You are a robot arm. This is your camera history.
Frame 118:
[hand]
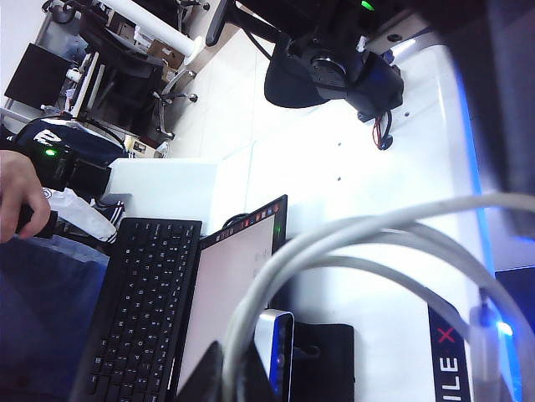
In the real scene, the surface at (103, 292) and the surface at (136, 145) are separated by 3.19 meters, point to point.
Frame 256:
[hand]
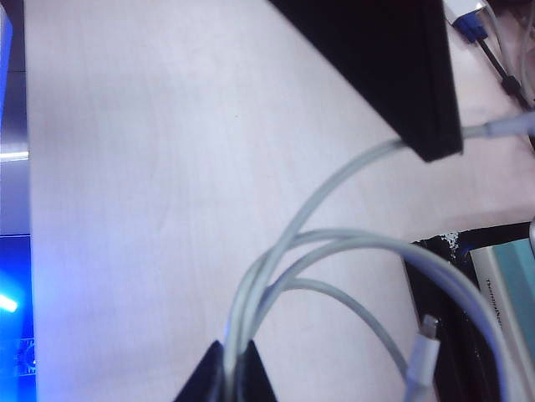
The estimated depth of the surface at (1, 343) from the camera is 0.28 meters.
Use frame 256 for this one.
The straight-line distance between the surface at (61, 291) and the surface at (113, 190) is 0.09 meters.
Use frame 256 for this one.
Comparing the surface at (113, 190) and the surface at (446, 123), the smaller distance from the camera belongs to the surface at (446, 123).
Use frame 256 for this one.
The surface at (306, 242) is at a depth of 0.36 meters.
